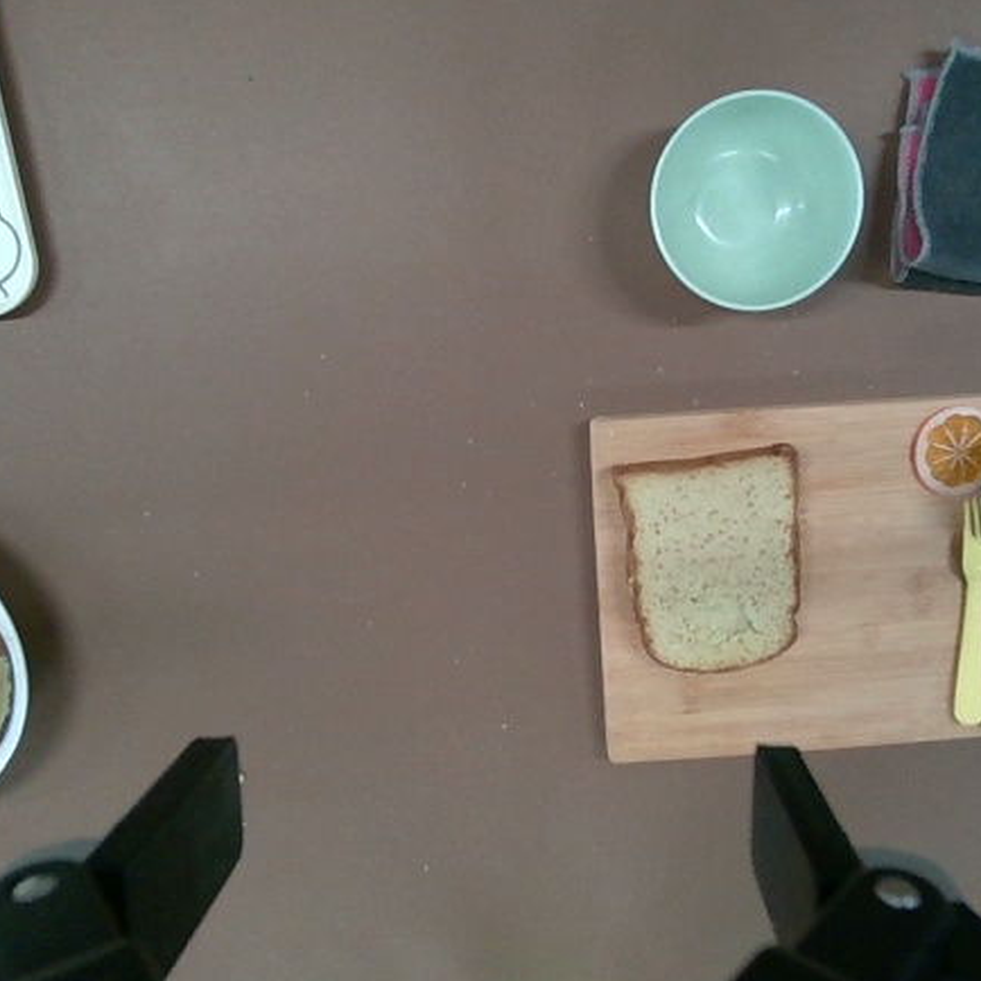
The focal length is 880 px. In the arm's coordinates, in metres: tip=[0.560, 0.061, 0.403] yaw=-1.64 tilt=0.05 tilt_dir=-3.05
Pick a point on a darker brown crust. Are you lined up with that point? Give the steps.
Darker brown crust: pixel (774, 448)
Spot straight below the gripper: (533, 432)
Offset right in the picture ≈ 0.153 m
Offset up in the picture ≈ -0.010 m
Picture right, in the arm's axes = (cos(yaw), sin(yaw)) = (cos(-1.64), sin(-1.64)) = (-0.069, -0.998)
Picture up, in the arm's axes = (-sin(yaw), cos(yaw)) = (0.998, -0.069)
Move = offset right × picture right + offset up × picture up = 0.153 × (-0.069, -0.998) + (-0.010) × (0.998, -0.069) = (-0.021, -0.152) m
Goal = tip + move = (0.560, 0.061) + (-0.021, -0.152) = (0.539, -0.091) m
Length of the move = √((-0.021)² + (-0.152)²) = 0.153 m
Lined up (within 0.02 m)? 0.153 ≥ 0.02, so no
